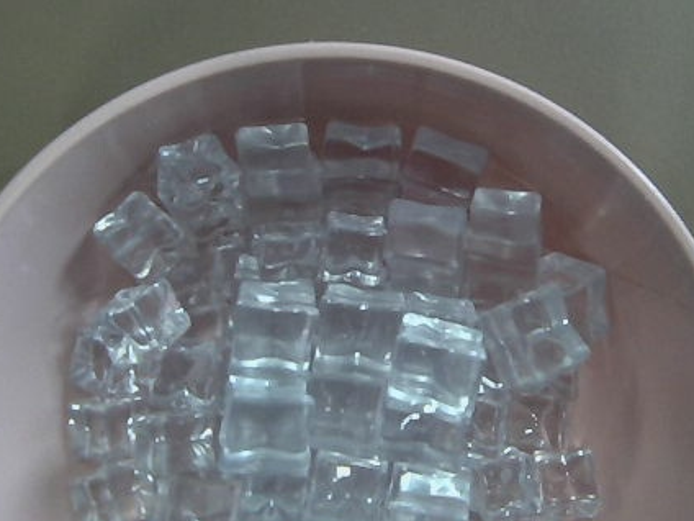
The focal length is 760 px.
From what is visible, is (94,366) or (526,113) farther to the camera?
(94,366)

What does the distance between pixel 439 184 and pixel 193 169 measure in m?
0.071

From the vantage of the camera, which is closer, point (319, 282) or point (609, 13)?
point (319, 282)

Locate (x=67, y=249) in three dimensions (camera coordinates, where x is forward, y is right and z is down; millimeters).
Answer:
(218, -78, -3)

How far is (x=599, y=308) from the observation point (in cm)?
22.7

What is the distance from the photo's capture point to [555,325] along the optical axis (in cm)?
22.2

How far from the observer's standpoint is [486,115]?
192 mm

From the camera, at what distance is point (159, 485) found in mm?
240

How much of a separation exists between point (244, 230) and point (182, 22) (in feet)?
0.286

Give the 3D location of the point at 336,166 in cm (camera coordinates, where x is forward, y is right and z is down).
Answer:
(22.5, -0.3, -2.8)

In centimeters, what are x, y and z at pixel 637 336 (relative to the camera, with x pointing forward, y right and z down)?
(21.7, 8.5, 2.2)

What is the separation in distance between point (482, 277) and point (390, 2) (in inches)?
4.10

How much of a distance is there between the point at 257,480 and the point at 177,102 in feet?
0.375

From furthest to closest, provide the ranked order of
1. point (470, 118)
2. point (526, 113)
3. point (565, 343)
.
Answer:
1. point (565, 343)
2. point (470, 118)
3. point (526, 113)

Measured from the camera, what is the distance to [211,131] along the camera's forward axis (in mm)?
214

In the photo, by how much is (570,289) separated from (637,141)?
2.95 inches

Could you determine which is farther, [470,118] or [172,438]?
[172,438]

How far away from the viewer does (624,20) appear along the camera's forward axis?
25.7 centimetres

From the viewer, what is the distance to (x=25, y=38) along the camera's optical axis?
266mm

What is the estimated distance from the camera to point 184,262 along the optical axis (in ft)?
0.748

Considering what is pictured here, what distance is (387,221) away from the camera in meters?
0.224

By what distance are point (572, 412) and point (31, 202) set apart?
16.9 cm

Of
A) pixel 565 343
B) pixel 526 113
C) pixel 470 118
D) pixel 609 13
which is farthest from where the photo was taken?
pixel 609 13
